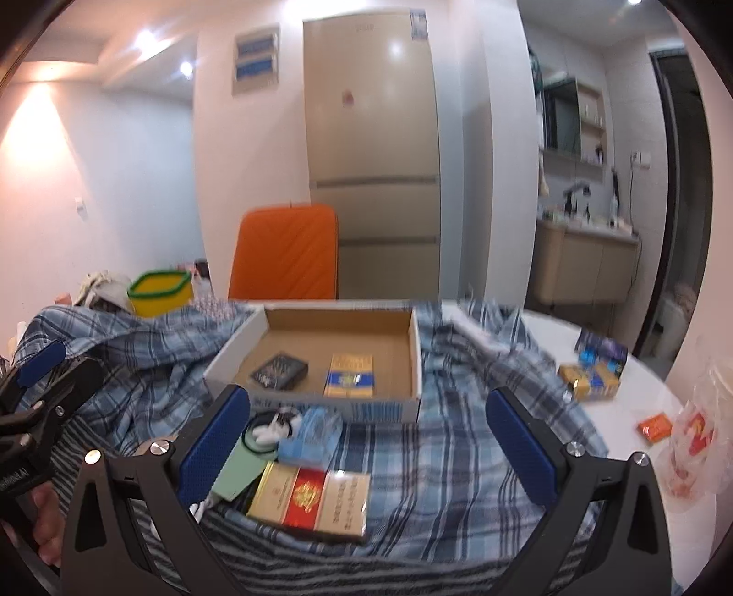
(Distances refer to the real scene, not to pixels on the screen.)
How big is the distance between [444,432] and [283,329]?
0.298 metres

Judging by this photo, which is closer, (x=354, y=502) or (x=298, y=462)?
(x=354, y=502)

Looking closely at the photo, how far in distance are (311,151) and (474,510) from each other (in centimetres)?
116.4

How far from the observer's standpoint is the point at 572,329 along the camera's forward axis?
0.411 meters

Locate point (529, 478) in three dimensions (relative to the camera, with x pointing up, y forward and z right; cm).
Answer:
(-5.2, 6.3, 5.0)

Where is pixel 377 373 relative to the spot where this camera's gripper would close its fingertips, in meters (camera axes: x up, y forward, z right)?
(-0.047, 0.217, 0.014)

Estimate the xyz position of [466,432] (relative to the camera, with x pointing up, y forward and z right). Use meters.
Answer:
(-0.125, 0.249, 0.101)

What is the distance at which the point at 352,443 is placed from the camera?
0.250 meters

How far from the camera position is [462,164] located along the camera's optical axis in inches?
56.72

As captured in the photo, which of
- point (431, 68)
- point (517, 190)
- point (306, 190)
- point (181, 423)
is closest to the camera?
point (181, 423)

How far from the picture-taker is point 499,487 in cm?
18.2

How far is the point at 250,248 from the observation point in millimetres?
766

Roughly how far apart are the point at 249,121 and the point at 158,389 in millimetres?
1681

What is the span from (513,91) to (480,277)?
95.5 centimetres

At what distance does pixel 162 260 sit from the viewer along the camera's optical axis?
259.0 cm

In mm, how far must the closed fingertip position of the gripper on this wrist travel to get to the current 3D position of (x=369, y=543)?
137

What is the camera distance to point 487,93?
897mm

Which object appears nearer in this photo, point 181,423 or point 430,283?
point 181,423

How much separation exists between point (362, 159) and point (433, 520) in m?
1.103

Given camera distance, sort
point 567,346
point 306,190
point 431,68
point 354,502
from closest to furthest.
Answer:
1. point 354,502
2. point 567,346
3. point 431,68
4. point 306,190

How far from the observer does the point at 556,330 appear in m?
0.416

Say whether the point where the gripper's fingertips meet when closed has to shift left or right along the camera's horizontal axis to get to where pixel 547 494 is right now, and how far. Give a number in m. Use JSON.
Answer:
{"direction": "right", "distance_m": 0.048}

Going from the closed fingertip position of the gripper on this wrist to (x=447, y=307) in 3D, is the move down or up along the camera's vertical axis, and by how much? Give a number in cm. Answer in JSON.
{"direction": "up", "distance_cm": 3.5}

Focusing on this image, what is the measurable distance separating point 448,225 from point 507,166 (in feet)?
2.049

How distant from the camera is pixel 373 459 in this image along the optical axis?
232 mm

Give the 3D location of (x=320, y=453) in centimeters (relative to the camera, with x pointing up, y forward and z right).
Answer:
(-11.6, 19.9, -3.6)

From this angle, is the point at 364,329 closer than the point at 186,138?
Yes
